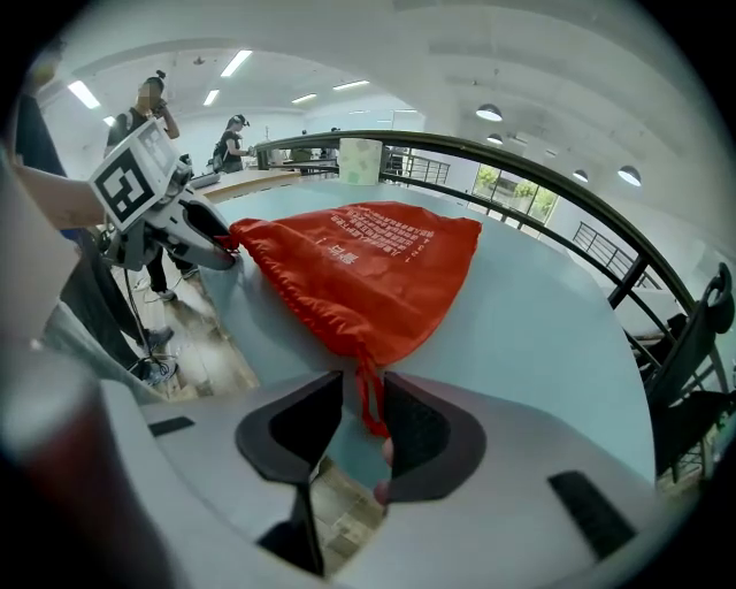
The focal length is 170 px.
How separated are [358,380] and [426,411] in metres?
0.07

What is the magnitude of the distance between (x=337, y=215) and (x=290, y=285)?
18.3cm

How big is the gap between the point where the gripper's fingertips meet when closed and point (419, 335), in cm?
5.9

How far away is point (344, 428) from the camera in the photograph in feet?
0.31

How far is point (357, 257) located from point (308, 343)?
12.2 cm

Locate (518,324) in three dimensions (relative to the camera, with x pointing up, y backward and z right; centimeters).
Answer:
(-4.4, -16.7, 18.5)

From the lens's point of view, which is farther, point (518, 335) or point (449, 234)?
point (449, 234)

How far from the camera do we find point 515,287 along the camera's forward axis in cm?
22.4

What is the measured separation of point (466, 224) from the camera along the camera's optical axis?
259 mm

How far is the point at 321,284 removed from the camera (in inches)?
5.93

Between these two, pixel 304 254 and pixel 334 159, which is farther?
pixel 334 159

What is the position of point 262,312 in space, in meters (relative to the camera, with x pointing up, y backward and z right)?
(-0.023, -0.155, -0.101)

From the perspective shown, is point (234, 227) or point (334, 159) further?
point (334, 159)

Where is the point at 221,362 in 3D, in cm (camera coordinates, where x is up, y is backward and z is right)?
(-6.0, -10.9, -11.5)

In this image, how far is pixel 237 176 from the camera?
104.0 centimetres

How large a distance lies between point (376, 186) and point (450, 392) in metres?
0.74

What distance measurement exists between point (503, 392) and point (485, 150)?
0.83 metres

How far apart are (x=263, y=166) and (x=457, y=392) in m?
2.17

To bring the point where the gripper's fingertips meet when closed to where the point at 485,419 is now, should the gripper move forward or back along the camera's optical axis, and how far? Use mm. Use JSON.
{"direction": "back", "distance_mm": 60}

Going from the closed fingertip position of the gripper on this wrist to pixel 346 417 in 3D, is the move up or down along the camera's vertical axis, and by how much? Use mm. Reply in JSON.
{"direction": "down", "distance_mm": 32}

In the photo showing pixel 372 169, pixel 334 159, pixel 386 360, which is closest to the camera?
pixel 386 360

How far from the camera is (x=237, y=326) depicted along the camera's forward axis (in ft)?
0.46

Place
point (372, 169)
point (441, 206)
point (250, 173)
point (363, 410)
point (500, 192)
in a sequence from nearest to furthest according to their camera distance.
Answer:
1. point (363, 410)
2. point (441, 206)
3. point (372, 169)
4. point (250, 173)
5. point (500, 192)

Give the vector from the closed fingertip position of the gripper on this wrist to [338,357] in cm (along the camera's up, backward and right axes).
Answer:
(-0.1, -2.4, -1.4)

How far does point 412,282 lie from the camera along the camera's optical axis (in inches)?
7.35

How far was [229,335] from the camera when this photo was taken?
0.13 m

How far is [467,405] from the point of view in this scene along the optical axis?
0.06 m
